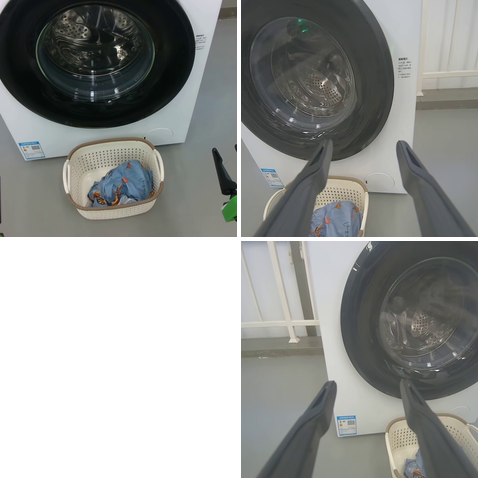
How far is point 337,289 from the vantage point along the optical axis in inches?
14.17

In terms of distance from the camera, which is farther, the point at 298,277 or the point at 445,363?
the point at 298,277

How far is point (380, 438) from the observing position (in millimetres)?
617

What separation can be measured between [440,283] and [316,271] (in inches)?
11.99

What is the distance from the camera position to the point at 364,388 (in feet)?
1.65

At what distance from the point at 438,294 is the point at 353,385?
350mm

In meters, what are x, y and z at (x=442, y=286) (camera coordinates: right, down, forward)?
(0.215, -0.192, 0.403)

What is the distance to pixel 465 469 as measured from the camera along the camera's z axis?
58 millimetres

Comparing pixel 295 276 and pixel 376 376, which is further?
pixel 295 276

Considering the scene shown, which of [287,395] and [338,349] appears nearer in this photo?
[338,349]

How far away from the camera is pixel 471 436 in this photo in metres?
0.48

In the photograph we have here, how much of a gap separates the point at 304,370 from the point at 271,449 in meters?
0.49

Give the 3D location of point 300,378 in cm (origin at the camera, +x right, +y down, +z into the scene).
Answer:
(-32.7, 10.4, 94.2)

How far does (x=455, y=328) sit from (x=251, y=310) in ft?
3.82

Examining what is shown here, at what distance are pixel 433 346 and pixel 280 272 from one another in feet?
2.92

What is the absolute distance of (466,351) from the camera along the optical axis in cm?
45.8

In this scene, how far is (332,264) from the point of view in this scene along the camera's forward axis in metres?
0.34

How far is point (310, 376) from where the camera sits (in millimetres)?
949

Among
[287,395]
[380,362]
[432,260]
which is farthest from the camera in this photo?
[287,395]

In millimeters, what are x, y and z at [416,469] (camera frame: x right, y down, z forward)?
(164, 320, 466)

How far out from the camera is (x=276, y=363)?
3.557ft

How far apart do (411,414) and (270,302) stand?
47.47 inches

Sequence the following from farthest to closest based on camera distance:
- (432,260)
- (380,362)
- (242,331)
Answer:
(242,331)
(380,362)
(432,260)
